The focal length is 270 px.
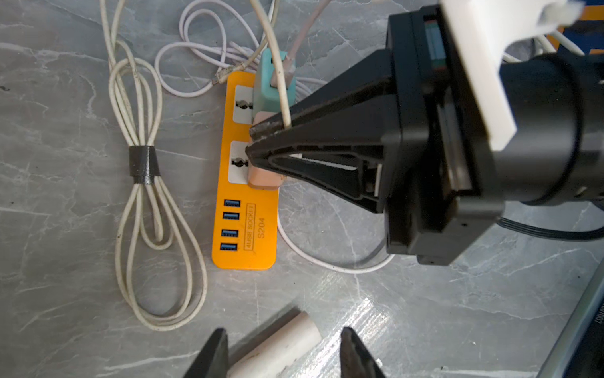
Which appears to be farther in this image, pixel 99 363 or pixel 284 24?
pixel 284 24

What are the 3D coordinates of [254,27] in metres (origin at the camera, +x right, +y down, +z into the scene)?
(-0.052, -0.162, 0.286)

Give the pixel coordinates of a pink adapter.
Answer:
(262, 176)

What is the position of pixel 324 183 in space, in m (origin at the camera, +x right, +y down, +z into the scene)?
(0.012, -0.003, 0.155)

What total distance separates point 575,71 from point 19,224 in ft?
1.09

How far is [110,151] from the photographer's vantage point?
0.22 meters

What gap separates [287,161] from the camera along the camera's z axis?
15.5cm

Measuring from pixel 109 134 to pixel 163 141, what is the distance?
43mm

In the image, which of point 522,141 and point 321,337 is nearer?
point 522,141

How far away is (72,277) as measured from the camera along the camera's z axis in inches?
7.45

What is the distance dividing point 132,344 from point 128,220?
0.286 feet

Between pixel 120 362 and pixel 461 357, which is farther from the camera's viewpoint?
pixel 461 357

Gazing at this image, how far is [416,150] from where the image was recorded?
107 millimetres

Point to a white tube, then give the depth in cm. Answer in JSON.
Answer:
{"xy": [268, 355], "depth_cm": 19.9}

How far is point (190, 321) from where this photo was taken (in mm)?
205

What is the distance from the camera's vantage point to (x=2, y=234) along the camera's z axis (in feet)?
0.60

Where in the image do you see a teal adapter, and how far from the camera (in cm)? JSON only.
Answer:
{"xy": [264, 97], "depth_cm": 18.5}

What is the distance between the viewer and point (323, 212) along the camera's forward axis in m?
0.26

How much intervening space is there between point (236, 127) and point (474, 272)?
0.27 meters

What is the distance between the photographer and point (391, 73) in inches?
4.75

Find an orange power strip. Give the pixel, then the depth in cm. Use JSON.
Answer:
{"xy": [244, 220], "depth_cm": 20.6}
